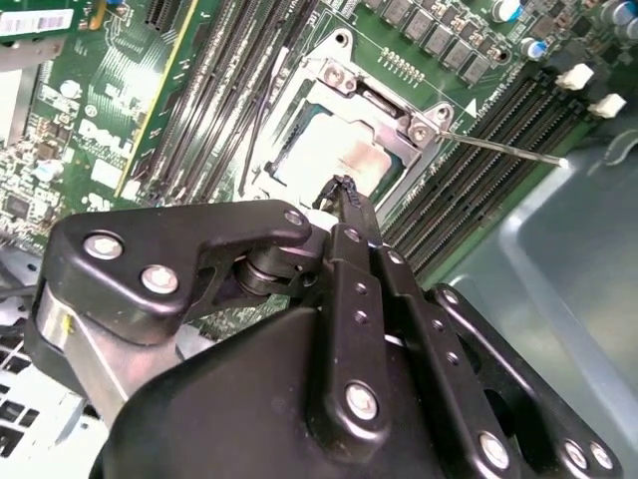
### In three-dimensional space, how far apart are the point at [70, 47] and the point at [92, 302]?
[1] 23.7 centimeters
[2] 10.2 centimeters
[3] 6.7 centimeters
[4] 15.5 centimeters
4

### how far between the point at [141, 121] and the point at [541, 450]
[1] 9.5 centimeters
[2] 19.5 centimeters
2

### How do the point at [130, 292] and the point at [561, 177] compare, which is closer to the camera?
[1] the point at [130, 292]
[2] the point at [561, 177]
1

